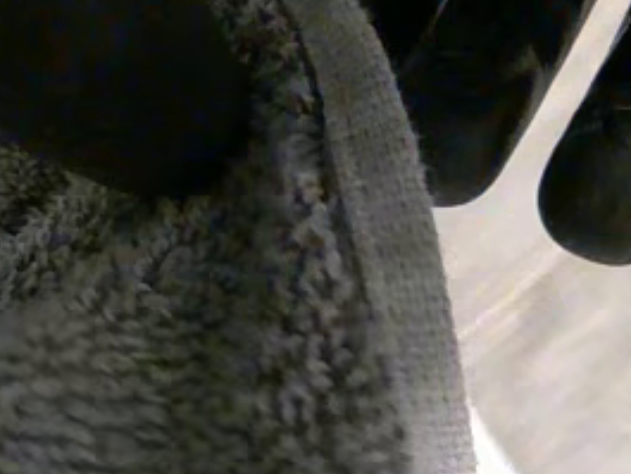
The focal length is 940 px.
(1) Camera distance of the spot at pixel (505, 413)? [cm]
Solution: Maybe 73.9cm.
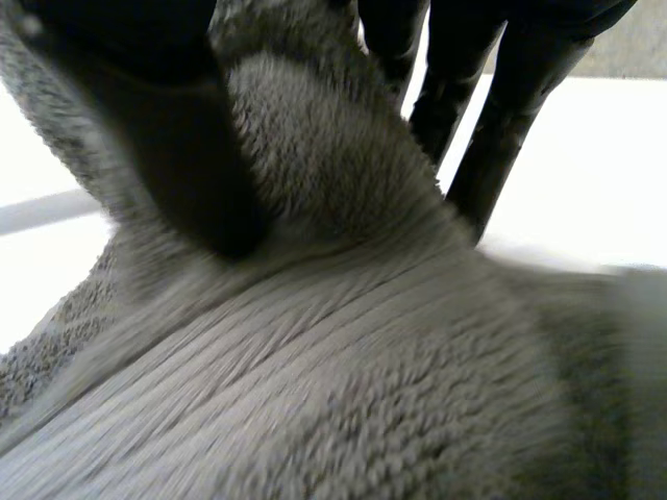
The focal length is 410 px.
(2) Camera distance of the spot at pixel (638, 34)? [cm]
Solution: Maybe 50.6cm.
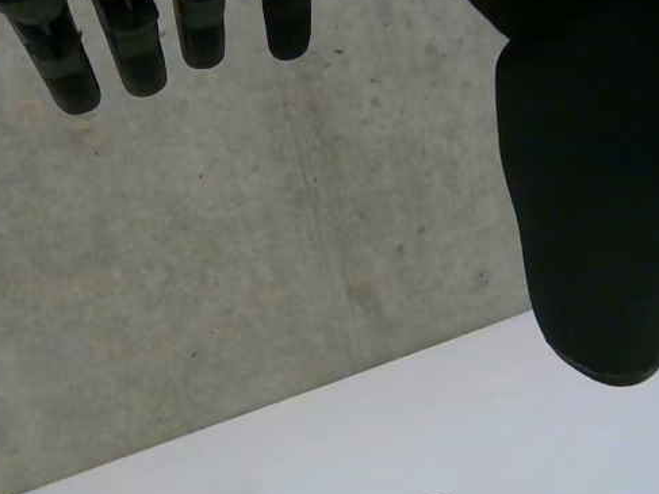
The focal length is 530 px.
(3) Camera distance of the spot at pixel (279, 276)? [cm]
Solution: Maybe 69.7cm.
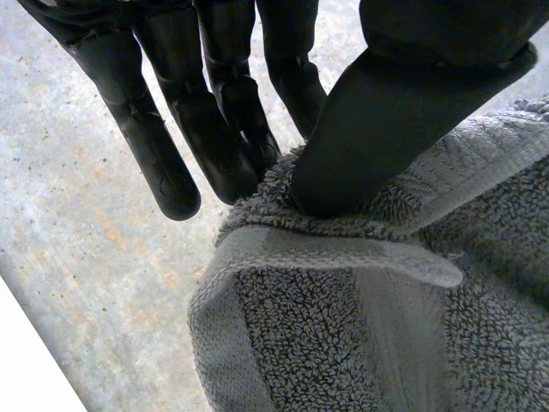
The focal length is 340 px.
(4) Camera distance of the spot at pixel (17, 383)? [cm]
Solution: Maybe 57.9cm.
